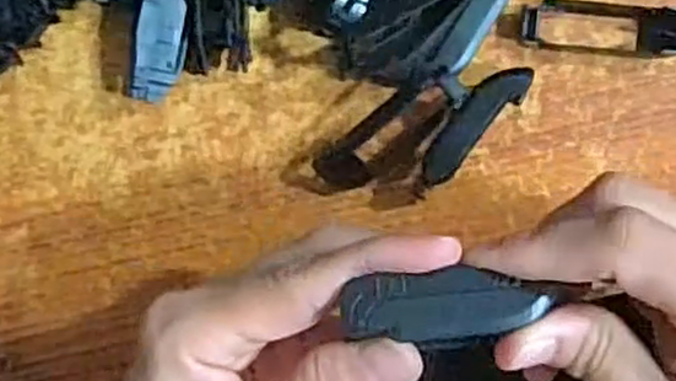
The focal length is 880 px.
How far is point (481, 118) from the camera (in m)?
0.297
